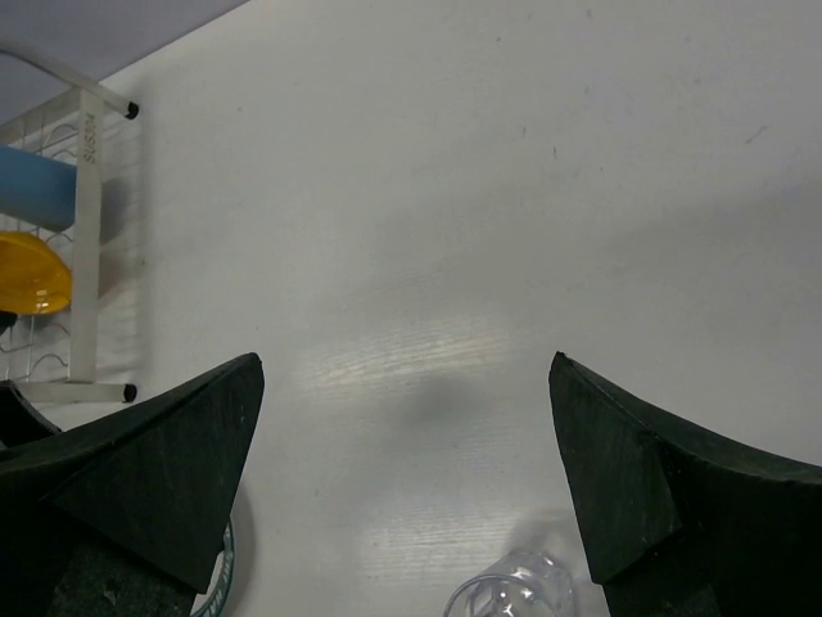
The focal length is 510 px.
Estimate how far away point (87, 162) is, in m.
0.596
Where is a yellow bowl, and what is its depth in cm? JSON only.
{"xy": [35, 279], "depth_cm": 59.1}
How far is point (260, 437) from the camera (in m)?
0.513
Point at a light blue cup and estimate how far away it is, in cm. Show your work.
Location: (39, 185)
Edge pixels: (37, 156), (37, 225)
Apparent span = 225 - 156 = 69 px
True span ~ 7.9 cm
Depth = focal length * true span / apparent span = 510 * 7.9 / 69 = 58.4 cm
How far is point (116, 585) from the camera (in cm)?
8.2
